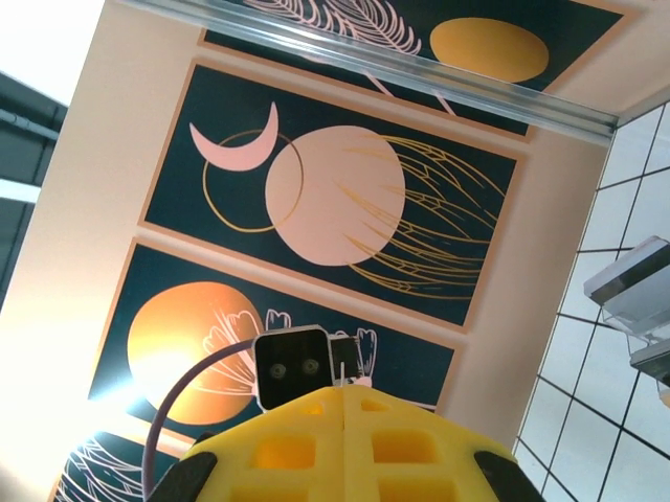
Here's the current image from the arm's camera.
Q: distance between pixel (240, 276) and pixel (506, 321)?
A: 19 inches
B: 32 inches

A

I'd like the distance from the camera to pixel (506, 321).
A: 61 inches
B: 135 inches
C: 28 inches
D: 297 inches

C

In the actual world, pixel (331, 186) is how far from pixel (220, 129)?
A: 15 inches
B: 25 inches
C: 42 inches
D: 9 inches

D

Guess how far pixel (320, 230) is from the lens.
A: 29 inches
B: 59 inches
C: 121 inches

A

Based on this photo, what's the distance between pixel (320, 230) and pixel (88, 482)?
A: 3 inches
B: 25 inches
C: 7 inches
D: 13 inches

B

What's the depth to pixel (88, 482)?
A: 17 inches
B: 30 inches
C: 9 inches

B

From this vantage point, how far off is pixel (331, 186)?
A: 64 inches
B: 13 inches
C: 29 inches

C

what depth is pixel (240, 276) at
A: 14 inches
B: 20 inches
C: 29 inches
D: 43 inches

C

